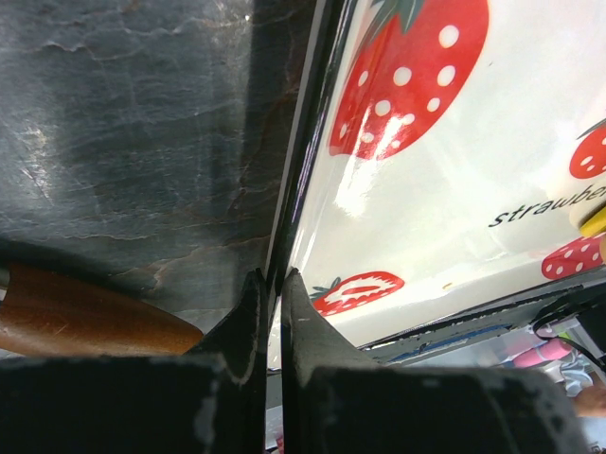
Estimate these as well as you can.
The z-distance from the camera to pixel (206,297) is 16.8 centimetres.
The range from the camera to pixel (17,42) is 6.6 centimetres.
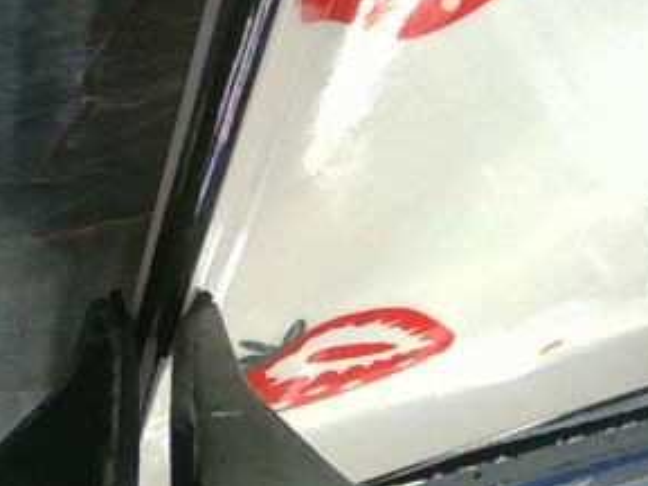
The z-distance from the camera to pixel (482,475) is 40.4 centimetres.
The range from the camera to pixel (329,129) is 14.0 centimetres.
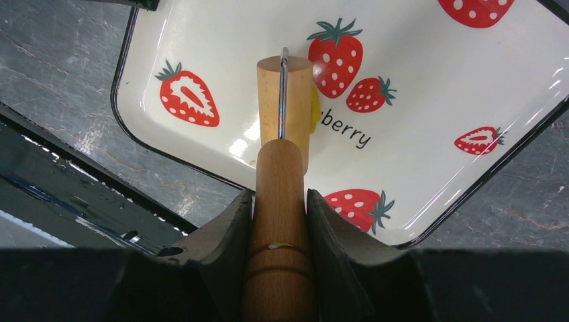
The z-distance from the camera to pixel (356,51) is 24.4 centimetres.
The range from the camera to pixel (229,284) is 6.9 centimetres.
